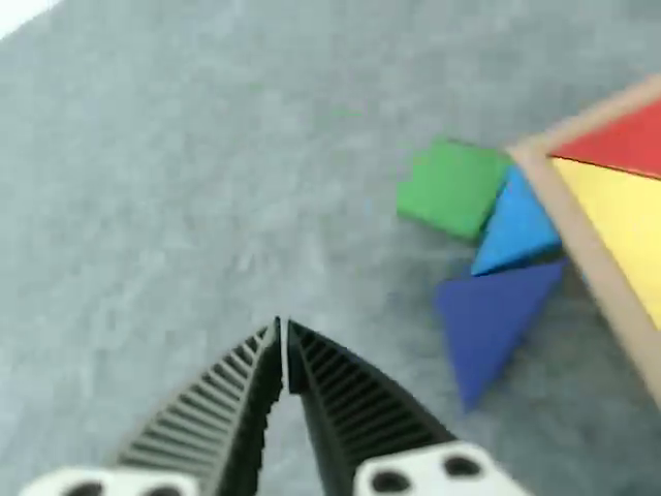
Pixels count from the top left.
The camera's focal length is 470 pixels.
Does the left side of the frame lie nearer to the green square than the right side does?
no
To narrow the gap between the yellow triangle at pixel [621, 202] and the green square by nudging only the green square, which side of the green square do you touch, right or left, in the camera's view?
left
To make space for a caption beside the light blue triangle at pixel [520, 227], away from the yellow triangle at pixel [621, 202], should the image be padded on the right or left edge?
left
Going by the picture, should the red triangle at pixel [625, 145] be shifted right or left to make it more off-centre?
right
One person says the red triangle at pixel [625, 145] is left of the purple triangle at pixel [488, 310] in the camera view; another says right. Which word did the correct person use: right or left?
right
